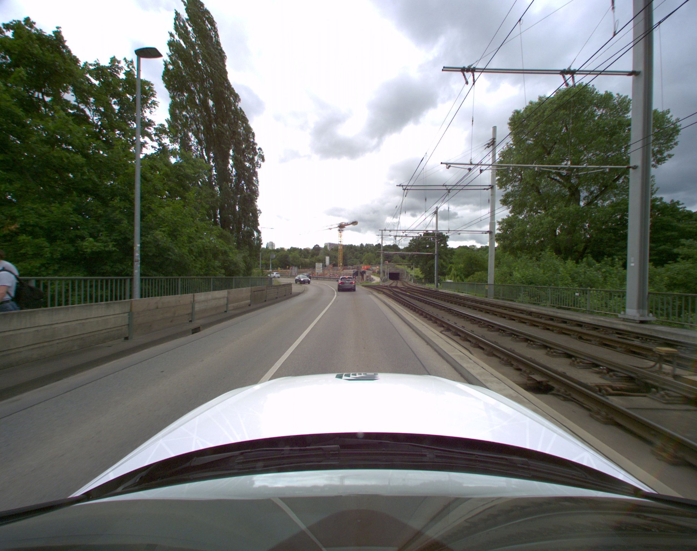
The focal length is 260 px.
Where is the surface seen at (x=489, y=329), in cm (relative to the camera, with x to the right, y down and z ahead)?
(400, 162, 767)

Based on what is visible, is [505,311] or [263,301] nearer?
[505,311]

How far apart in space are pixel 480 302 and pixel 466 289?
865 centimetres

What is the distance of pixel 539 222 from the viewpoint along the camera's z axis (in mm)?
31196

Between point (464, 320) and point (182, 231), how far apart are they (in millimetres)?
12221

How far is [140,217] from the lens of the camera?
10.3 meters

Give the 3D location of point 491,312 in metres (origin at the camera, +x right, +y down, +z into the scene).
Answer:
(5.89, 1.63, 11.13)

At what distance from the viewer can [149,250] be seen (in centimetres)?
909

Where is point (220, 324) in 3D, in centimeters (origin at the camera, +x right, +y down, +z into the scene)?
(-420, 157, 823)

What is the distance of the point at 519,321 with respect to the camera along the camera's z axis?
9.25 metres

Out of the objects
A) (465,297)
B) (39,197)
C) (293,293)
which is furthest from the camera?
(293,293)

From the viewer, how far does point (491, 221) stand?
770 inches

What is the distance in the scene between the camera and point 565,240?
30.2m

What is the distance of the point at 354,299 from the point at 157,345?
12.4 m

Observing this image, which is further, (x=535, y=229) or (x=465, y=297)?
(x=535, y=229)

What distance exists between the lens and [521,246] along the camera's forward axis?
32808 mm

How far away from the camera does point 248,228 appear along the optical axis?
25.5 meters

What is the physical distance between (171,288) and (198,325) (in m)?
6.43

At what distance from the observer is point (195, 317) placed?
7.77m

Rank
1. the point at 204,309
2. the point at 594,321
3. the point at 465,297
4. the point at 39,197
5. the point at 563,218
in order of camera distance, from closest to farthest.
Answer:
1. the point at 204,309
2. the point at 594,321
3. the point at 39,197
4. the point at 465,297
5. the point at 563,218

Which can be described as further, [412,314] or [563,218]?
[563,218]

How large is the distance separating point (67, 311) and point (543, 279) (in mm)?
23101

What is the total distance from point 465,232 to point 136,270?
19.9 metres
